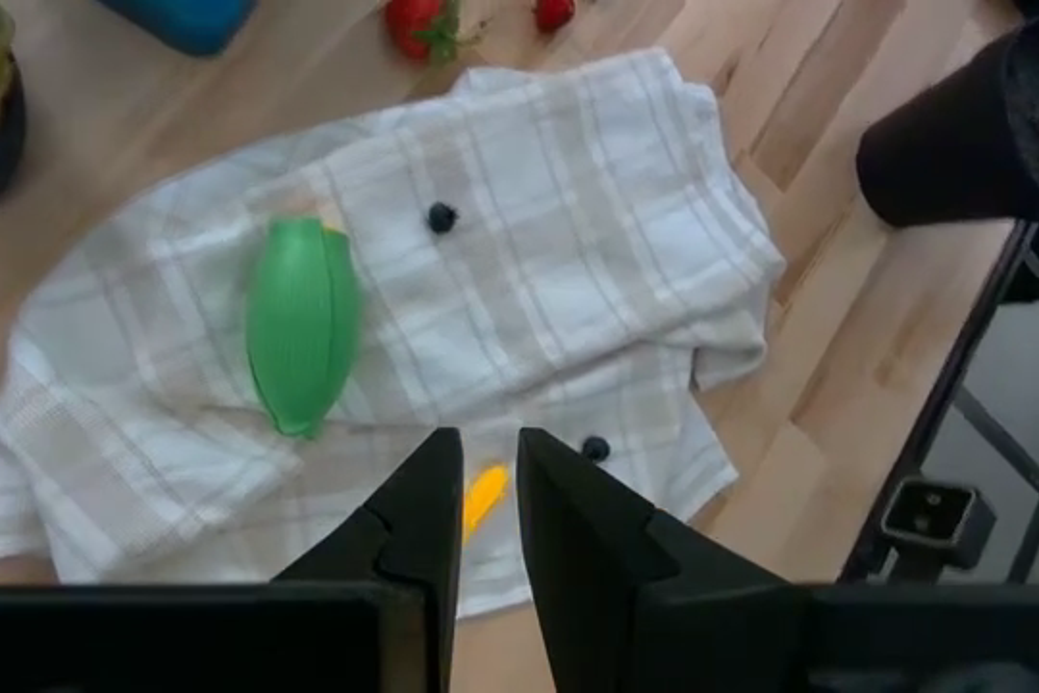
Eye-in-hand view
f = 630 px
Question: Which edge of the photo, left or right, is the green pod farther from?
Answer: Right

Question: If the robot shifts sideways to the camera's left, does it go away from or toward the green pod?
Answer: Toward

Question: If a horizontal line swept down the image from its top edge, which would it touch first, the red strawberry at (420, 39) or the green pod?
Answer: The red strawberry

